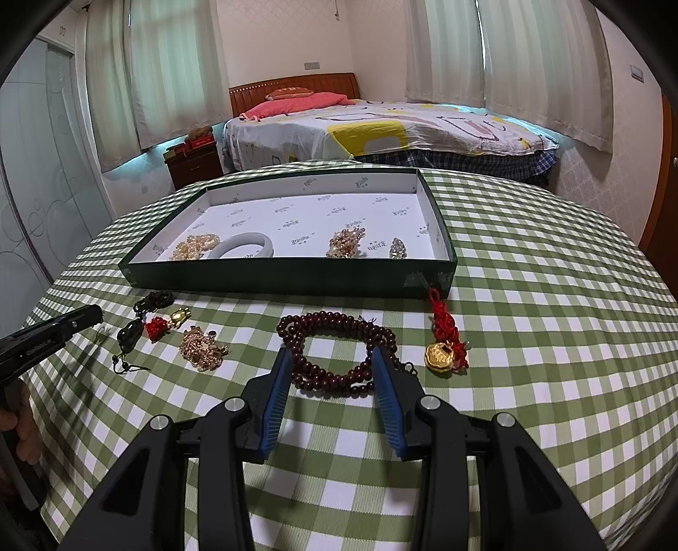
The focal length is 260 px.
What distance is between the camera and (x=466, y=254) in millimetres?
217

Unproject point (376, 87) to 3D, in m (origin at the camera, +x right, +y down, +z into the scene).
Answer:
(0.472, -2.065, 2.011)

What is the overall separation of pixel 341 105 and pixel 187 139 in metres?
1.361

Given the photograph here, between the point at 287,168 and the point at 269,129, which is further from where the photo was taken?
the point at 269,129

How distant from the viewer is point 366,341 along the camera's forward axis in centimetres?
16.0

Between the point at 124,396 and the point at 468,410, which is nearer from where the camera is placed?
the point at 468,410

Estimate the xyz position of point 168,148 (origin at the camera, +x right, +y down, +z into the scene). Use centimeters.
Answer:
(-138.0, -122.1, 165.6)

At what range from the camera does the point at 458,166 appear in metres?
0.701

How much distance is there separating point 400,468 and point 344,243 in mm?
176

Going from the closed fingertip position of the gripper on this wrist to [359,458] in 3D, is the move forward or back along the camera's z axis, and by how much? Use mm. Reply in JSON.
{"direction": "back", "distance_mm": 22}

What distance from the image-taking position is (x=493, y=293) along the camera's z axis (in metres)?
0.177

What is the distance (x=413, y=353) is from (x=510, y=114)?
1768mm

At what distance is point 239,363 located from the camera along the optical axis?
0.514 ft

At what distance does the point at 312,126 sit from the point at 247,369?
2.057ft

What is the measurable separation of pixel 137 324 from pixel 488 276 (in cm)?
30.9

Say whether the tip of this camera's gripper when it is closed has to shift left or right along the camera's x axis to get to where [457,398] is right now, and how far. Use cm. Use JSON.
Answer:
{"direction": "right", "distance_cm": 7.0}

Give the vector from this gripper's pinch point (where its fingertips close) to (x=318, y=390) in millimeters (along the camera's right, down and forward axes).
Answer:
(-7, 20, 10)

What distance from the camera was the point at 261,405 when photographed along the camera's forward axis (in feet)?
0.248

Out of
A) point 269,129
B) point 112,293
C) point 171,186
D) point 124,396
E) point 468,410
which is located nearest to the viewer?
point 468,410

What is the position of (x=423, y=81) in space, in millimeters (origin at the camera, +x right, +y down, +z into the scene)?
(731, -1631, 1427)

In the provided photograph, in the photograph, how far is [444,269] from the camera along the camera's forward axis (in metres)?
0.159

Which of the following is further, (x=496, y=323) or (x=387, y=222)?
(x=387, y=222)

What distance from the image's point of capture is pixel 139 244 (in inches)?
9.85

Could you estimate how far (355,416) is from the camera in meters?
0.125

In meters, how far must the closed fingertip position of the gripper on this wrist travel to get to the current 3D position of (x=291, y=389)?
0.034

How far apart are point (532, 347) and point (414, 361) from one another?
8.8 centimetres

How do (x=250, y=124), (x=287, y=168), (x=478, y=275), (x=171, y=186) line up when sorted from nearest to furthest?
(x=478, y=275), (x=287, y=168), (x=250, y=124), (x=171, y=186)
